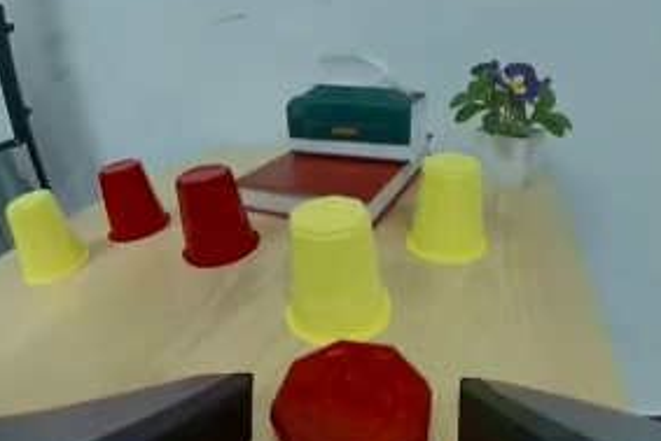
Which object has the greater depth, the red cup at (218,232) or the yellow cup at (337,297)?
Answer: The red cup is deeper.
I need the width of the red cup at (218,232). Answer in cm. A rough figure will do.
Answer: I'd estimate 5 centimeters.
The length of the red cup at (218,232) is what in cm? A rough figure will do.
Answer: Roughly 9 centimeters.
